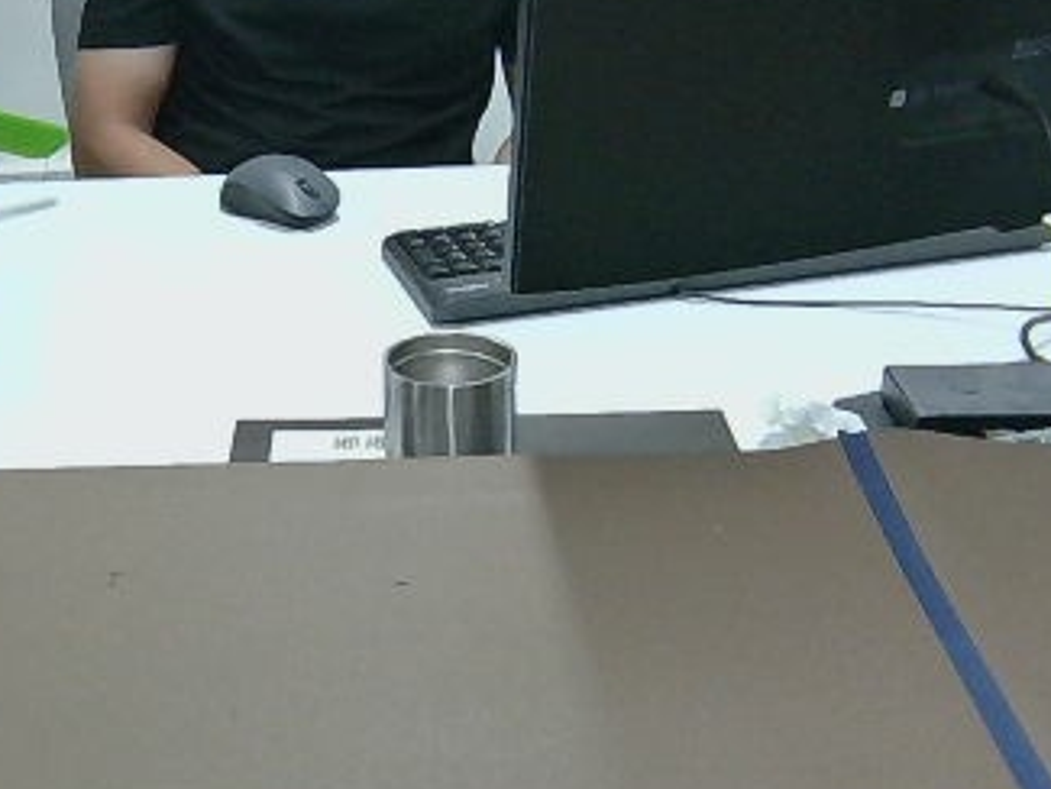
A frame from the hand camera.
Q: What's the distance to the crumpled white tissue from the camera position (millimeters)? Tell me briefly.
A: The camera sees the crumpled white tissue at a depth of 750 millimeters.
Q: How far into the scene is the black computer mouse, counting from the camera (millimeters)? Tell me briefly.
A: Seen from the camera, the black computer mouse lies at a depth of 1143 millimeters.
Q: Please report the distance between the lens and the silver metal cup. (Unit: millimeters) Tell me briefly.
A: The distance between the lens and the silver metal cup is 614 millimeters.
